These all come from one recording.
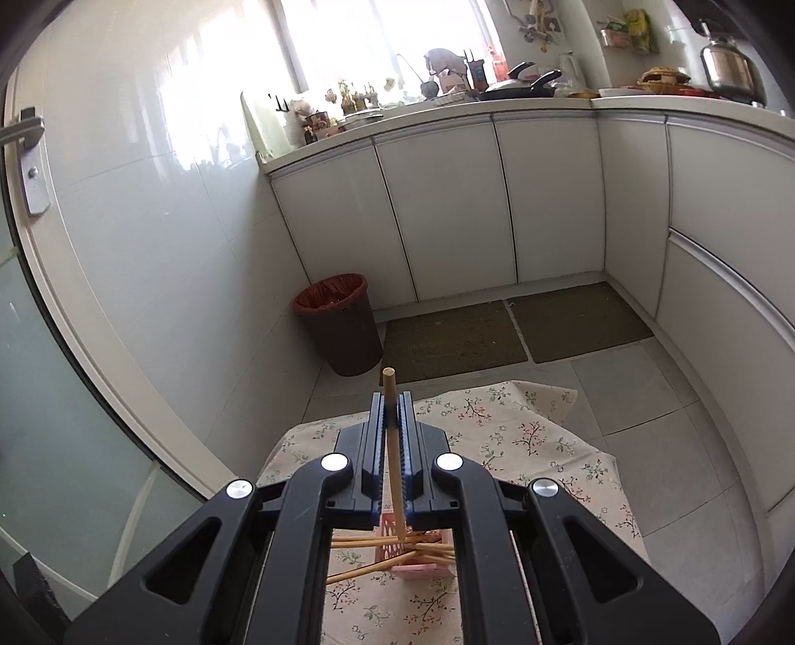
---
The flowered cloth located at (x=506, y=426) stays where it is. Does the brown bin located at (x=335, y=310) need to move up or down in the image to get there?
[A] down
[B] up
A
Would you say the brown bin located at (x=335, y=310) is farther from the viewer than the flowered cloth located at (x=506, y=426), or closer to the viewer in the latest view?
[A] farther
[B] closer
A
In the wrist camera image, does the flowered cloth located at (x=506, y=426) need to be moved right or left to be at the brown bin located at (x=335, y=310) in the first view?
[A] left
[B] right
A
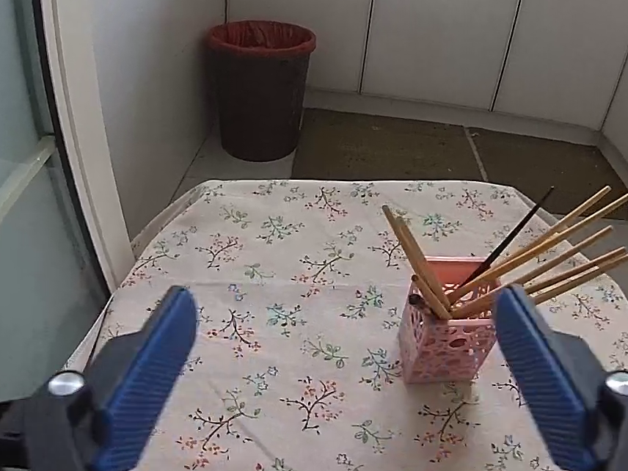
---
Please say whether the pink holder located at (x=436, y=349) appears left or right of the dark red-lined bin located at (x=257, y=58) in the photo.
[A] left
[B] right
B
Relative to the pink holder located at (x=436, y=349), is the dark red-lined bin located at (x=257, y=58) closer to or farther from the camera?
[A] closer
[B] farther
B
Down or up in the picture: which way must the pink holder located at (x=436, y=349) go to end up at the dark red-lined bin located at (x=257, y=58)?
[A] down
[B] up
B
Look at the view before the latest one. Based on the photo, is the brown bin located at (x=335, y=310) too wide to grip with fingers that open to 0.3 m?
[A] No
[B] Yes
A
